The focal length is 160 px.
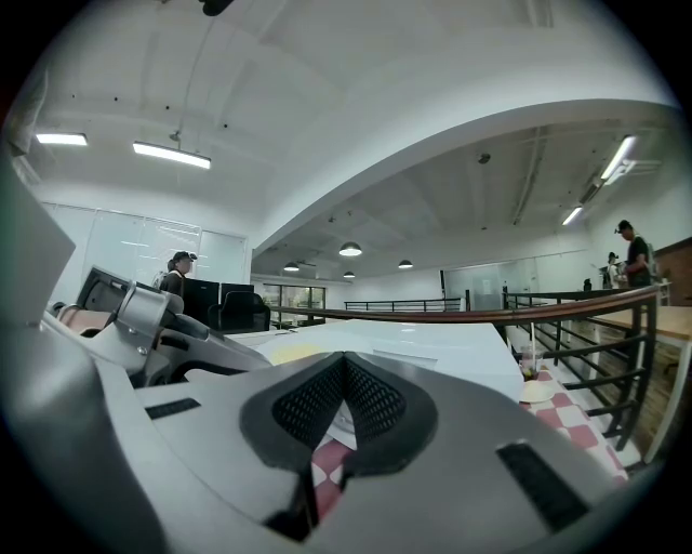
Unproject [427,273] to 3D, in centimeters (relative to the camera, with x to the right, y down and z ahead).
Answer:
(295.3, -7.3, 558.2)

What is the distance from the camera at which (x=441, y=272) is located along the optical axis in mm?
5263

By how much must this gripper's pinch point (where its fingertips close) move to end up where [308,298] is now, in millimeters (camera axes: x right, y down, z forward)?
(-1506, 864, 6295)

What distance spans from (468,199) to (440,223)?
1295 mm

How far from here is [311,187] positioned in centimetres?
185.9

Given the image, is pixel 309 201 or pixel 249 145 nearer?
pixel 309 201

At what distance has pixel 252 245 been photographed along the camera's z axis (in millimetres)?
3138

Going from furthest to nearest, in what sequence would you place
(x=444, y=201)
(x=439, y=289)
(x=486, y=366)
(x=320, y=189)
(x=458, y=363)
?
(x=439, y=289) > (x=444, y=201) > (x=320, y=189) > (x=458, y=363) > (x=486, y=366)

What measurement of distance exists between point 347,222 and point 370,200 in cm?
103.1

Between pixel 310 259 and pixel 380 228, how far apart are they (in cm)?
291.6

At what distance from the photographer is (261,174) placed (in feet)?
9.545

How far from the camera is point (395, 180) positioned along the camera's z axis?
9.637 ft

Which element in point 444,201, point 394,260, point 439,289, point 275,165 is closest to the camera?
point 275,165

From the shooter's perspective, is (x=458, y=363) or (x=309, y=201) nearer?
(x=458, y=363)

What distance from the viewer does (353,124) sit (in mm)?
1497

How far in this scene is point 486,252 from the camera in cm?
422.5

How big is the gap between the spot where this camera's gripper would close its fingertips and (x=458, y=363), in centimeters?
15.6

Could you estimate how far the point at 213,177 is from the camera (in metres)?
2.510

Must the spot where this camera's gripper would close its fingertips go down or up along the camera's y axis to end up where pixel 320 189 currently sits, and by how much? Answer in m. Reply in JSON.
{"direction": "up", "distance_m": 1.006}

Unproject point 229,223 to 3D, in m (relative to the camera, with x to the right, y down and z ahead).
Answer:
(-2.374, -1.054, 2.831)

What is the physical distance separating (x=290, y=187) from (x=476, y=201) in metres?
4.260

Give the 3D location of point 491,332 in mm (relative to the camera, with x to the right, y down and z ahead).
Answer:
(288, 114, 252)

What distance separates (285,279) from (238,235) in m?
3.023

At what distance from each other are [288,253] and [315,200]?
14.665 feet

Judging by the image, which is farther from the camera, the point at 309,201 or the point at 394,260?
the point at 394,260

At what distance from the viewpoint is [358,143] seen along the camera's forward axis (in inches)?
54.30

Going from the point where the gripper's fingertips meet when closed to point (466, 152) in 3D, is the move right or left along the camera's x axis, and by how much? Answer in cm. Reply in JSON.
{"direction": "right", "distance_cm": 204.2}
